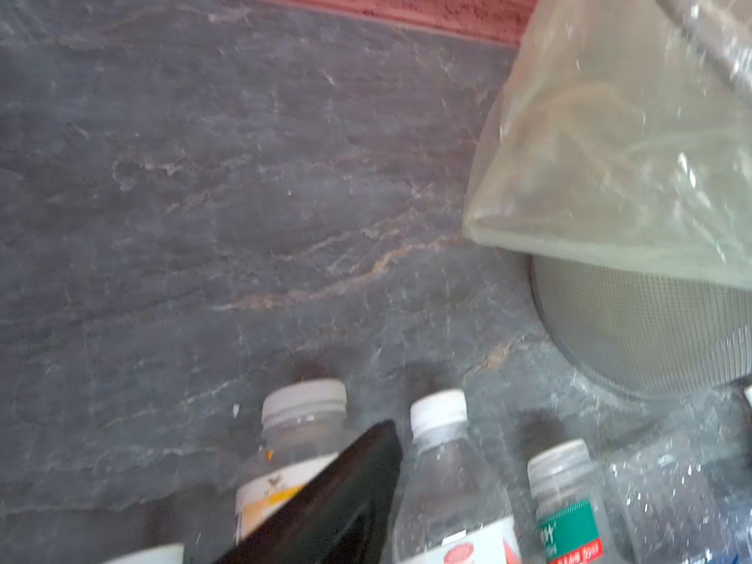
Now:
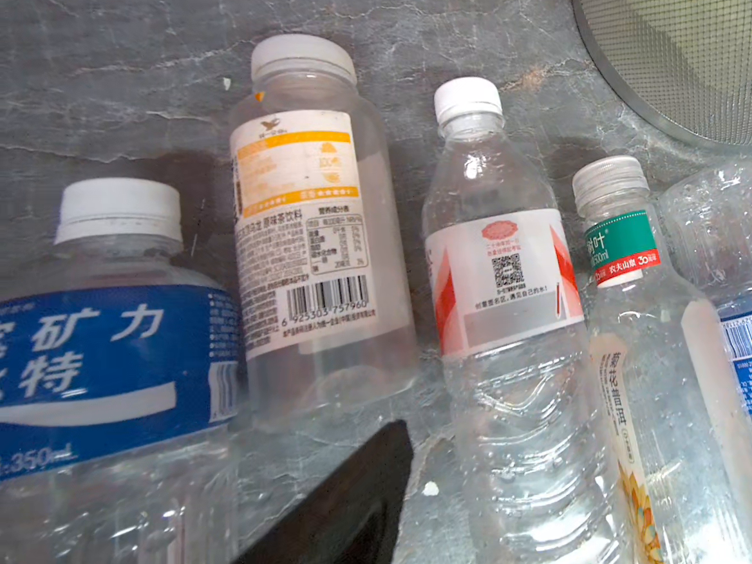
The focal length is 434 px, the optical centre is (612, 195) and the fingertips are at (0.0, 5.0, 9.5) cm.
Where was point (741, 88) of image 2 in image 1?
[675, 362]
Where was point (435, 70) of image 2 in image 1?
[413, 365]
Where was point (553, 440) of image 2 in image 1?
out of view
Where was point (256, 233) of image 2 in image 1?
out of view
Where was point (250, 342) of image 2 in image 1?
out of view
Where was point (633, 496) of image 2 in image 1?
out of view
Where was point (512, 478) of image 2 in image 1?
out of view
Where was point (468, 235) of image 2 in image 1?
[431, 563]
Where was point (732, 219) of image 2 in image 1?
[663, 501]
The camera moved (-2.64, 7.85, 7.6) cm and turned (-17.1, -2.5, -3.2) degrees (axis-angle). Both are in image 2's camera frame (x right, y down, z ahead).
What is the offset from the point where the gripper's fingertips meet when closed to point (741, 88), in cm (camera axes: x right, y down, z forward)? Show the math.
Match in image 1: (675, 362)
Lens distortion: small, but non-square pixels can throw off triangulation
Depth by eye ≈ 24.8 cm
Right of the camera ≈ 7.4 cm
Down from the camera ≈ -5.8 cm
Offset = (right, down, depth) − fingertips = (7.4, -5.8, 24.8) − (0.0, 5.0, 9.5) = (7.4, -10.8, 15.3) cm
Would the fingertips close on that exact spot? no
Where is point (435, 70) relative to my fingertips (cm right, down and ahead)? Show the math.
Match in image 1: (413, 365)
Lens distortion: small, but non-square pixels can throw off triangulation
Depth by eye ≈ 25.6 cm
Right of the camera ≈ -10.4 cm
Down from the camera ≈ -6.9 cm
Offset = (right, down, depth) − fingertips = (-10.4, -6.9, 25.6) − (0.0, 5.0, 9.5) = (-10.4, -11.9, 16.1) cm
Would the fingertips close on that exact spot? no
